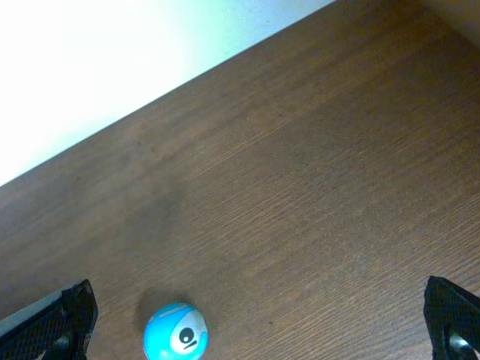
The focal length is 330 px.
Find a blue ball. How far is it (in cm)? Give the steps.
Location: (177, 336)
Edges: (145, 331), (207, 331)
Span in pixels = 207 - 145 = 62 px
Real span ≈ 5.6 cm
Distance from the camera = focal length × real span / span in pixels = 330 × 5.6 / 62 = 29.8 cm
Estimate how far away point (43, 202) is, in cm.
43.2
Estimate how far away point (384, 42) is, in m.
0.444
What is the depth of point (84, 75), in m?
0.391
